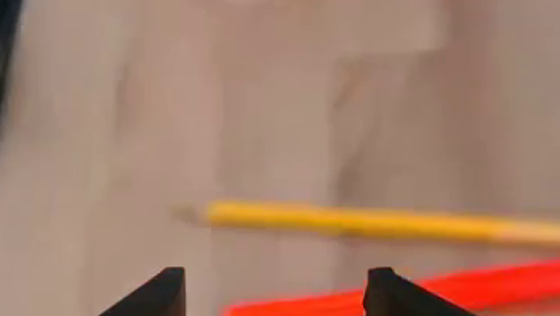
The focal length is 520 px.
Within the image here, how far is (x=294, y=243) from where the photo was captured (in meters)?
0.19

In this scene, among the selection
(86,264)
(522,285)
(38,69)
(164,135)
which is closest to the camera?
(522,285)

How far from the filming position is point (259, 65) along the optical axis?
0.731 ft

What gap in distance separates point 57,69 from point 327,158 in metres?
0.13

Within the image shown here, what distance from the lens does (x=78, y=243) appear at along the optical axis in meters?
0.20

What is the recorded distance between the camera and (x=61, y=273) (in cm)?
19.2

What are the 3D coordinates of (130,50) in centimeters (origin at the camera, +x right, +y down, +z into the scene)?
(-6.8, -4.9, 23.3)

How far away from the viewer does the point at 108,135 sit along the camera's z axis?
21.5 centimetres

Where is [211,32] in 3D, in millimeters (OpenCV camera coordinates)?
(-31, -56, 233)

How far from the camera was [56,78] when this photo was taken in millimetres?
231

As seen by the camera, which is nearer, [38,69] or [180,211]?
[180,211]

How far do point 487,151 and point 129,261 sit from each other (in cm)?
14.1

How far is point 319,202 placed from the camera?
195 mm

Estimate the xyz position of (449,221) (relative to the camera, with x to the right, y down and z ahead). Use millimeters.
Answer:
(59, 22, 184)

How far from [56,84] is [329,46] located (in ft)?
0.40

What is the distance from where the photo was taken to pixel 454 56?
0.708ft

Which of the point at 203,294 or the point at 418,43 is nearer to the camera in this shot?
the point at 203,294

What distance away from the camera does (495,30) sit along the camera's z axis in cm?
21.9

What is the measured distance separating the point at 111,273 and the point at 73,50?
110 millimetres

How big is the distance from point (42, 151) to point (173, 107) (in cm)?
6.1

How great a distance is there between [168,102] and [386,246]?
0.352 ft

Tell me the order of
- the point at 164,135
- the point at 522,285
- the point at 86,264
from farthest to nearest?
1. the point at 164,135
2. the point at 86,264
3. the point at 522,285

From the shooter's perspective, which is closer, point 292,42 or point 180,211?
point 180,211
